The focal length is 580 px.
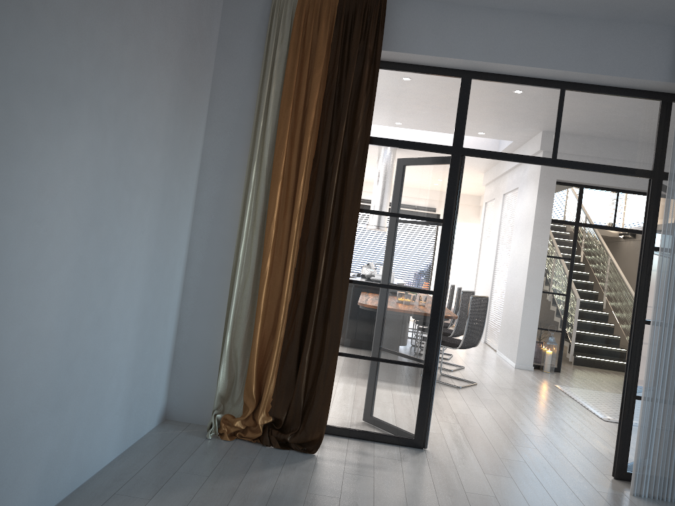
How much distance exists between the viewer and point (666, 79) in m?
3.87

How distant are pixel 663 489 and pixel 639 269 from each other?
1.44m

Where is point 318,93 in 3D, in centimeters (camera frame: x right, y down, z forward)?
(-13, -98, 396)

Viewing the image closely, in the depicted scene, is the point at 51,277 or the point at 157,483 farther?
the point at 157,483

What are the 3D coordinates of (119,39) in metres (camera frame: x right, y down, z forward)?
(-0.99, -0.90, 2.66)

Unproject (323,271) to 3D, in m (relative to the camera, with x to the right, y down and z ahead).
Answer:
(-0.09, 0.22, 3.85)

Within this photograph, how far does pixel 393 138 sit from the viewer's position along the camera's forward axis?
419cm

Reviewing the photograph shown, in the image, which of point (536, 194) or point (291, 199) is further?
point (536, 194)

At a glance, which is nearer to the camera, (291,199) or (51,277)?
(51,277)

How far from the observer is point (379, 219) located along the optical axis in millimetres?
4182

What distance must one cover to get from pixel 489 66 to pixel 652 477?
9.53 ft

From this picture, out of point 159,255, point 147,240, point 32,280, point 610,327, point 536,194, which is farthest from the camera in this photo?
point 610,327

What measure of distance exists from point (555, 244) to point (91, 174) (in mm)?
7174

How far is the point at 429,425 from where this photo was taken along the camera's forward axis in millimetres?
4104

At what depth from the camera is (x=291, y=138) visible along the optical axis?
3.96 meters

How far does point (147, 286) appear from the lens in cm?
339

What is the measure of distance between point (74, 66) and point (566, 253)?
749 cm

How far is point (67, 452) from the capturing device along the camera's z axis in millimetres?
2689

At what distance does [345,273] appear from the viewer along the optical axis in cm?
378

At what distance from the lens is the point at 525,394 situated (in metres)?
6.48

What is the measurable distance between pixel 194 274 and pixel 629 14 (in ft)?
11.0

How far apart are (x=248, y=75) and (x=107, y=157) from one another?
1.62m

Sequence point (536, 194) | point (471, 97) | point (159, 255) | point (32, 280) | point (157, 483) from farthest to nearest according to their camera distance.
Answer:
point (536, 194), point (471, 97), point (159, 255), point (157, 483), point (32, 280)
